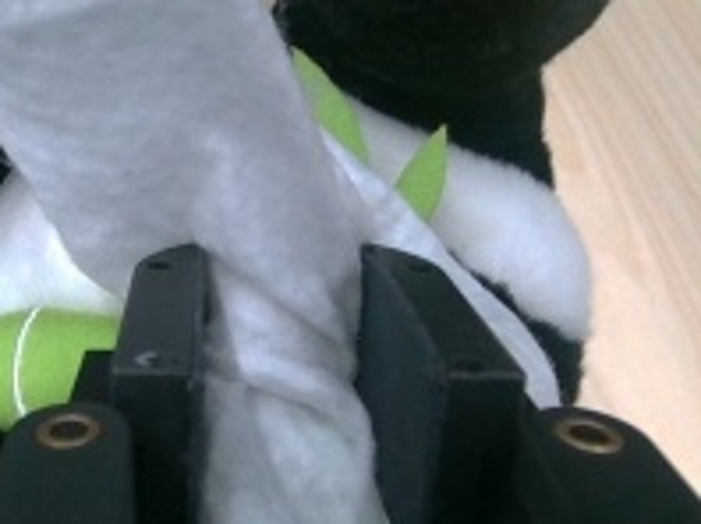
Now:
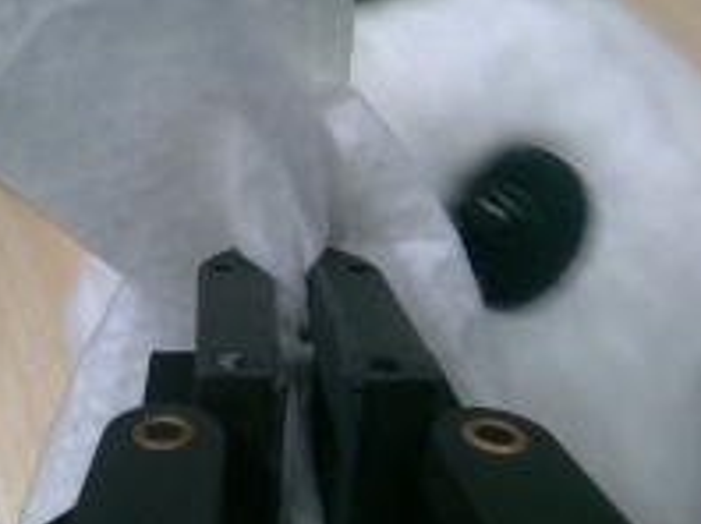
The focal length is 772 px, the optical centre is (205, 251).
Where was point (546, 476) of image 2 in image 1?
on the gripper
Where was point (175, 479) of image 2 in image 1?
on the gripper
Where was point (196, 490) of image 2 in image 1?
on the gripper
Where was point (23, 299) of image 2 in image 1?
out of view
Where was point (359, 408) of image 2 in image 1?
on the gripper
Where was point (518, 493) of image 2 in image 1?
on the gripper
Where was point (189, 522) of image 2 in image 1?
on the gripper
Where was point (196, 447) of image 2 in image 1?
on the gripper
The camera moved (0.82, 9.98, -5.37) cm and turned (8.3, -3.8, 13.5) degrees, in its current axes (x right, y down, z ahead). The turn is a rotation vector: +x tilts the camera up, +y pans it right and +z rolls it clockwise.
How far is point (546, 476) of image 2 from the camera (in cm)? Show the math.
In image 1: it moves with the camera, so can't triangulate
Depth by eye ≈ 6.2 cm
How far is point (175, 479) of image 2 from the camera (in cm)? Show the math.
In image 1: it moves with the camera, so can't triangulate
Depth by eye ≈ 6.3 cm
